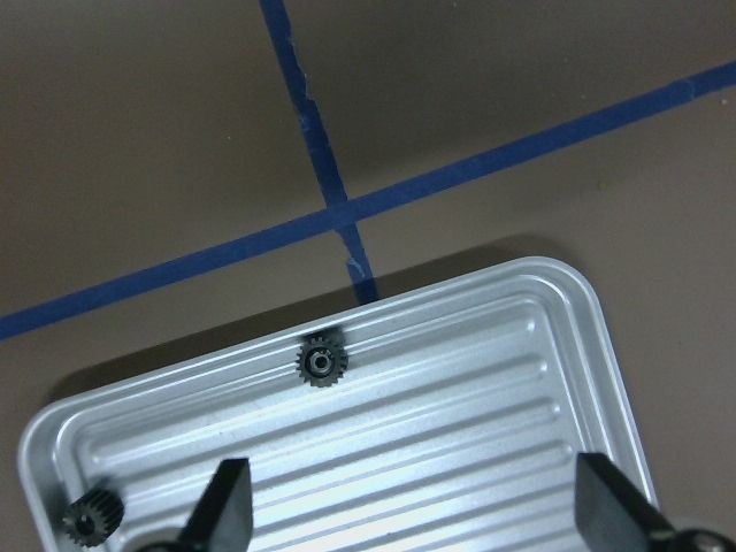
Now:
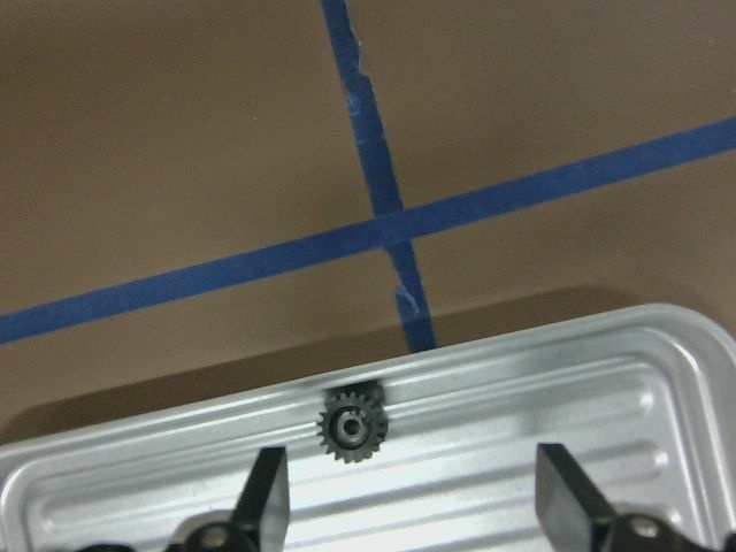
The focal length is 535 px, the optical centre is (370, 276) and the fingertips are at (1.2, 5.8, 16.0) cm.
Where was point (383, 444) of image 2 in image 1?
[345, 373]
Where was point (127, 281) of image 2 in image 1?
[139, 269]
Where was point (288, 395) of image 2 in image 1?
[272, 344]
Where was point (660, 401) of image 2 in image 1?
[541, 325]
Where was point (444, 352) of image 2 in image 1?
[383, 303]
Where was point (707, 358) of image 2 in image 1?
[570, 292]
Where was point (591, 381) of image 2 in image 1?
[491, 315]
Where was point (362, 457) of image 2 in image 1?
[330, 382]
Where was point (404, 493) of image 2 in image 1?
[363, 407]
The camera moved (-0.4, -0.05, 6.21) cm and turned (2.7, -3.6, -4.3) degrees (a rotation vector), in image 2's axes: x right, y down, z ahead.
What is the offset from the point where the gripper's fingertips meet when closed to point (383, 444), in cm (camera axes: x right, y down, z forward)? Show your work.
In image 1: (345, 373)
Lens distortion: small
Corrected for the turn = (345, 373) rotated by (-2.7, 3.6, 4.3) degrees = (370, 398)
Disparity in y = 398 - 444 = -46 px
Pixels from centre = 398 - 276 = 122 px
Depth = (focal length × move down - pixels from centre × move ahead) / disparity = (535 × (-0.05) - 122 × 6.21) / (-46) = (-26.75 - 757.62) / (-46) = -784.37 / (-46) = 17.1 cm
Right of the camera = (x - centre x) × depth / focal length = (383 - 370) × 17.1 / 535 = 0.4 cm
Down from the camera = (y - centre y) × depth / focal length = (444 - 276) × 17.1 / 535 = 5.4 cm
From the fingertips = (right, down, depth) - fingertips = (0.4, 5.4, 17.1) - (1.2, 5.8, 16.0) = (-0.8, -0.4, 1.1) cm
If I closed now, would that point be between the fingertips? maybe
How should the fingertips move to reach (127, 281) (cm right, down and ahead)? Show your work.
In image 1: (139, 269)
Lens distortion: small
Corrected for the turn = (139, 269) rotated by (-2.7, 3.6, 4.3) degrees = (178, 278)
Disparity in x = 178 - 127 = 51 px
Pixels from centre = 178 - 370 = -192 px
Depth = (focal length × move right - pixels from centre × move ahead) / disparity = (535 × (-0.4) - (-192) × 6.21) / 51 = (-214 - (-1192.32)) / 51 = 978.32 / 51 = 19.2 cm
Right of the camera = (x - centre x) × depth / focal length = (127 - 370) × 19.2 / 535 = -8.7 cm
Down from the camera = (y - centre y) × depth / focal length = (281 - 276) × 19.2 / 535 = 0.2 cm
From the fingertips = (right, down, depth) - fingertips = (-8.7, 0.2, 19.2) - (1.2, 5.8, 16.0) = (-9.9, -5.6, 3.2) cm
If I closed now, would that point be between the fingertips? no
